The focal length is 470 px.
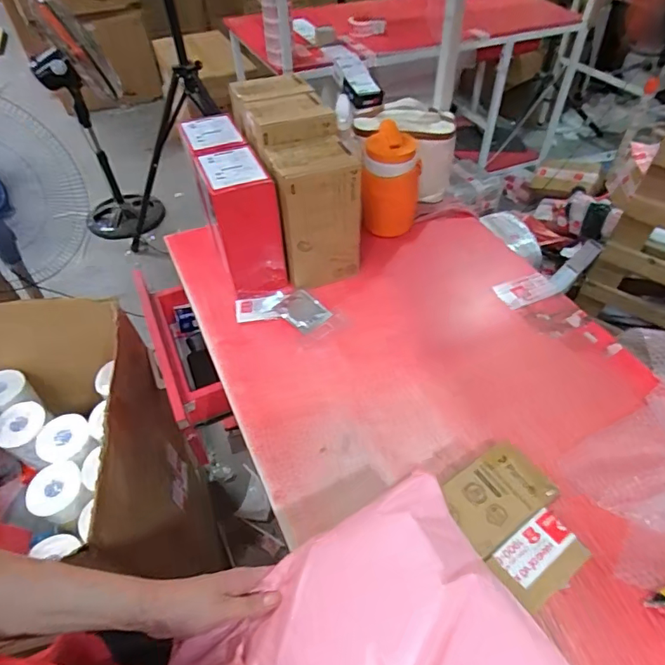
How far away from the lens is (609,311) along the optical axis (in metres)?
1.670

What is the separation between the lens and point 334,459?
2.364 feet

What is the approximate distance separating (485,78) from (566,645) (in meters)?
2.694

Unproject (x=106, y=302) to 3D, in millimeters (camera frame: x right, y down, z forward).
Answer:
(-471, -61, 1006)

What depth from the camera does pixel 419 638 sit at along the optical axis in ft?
1.378

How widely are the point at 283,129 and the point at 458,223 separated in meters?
0.490

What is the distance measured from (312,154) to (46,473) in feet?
2.628

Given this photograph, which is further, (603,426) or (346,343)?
(346,343)

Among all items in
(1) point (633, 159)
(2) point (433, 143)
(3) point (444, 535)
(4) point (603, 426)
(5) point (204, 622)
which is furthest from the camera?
(1) point (633, 159)

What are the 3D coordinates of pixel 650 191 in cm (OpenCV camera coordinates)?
(88.6, -39.1, 127.7)

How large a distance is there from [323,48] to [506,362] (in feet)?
5.963

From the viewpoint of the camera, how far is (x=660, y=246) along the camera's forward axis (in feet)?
4.846

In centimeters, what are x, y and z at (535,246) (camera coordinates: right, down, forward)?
(84.5, -35.5, 192.1)

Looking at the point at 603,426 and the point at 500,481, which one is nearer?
the point at 500,481

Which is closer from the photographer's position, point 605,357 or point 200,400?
point 605,357

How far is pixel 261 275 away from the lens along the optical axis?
103.5cm

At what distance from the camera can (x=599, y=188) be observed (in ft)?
7.943

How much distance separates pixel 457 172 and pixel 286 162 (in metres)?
1.959

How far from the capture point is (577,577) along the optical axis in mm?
584

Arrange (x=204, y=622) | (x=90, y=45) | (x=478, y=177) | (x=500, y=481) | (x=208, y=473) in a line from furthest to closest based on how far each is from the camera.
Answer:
(x=478, y=177)
(x=90, y=45)
(x=208, y=473)
(x=500, y=481)
(x=204, y=622)

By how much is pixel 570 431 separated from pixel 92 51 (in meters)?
2.576

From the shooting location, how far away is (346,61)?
1.974m

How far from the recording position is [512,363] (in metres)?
0.839
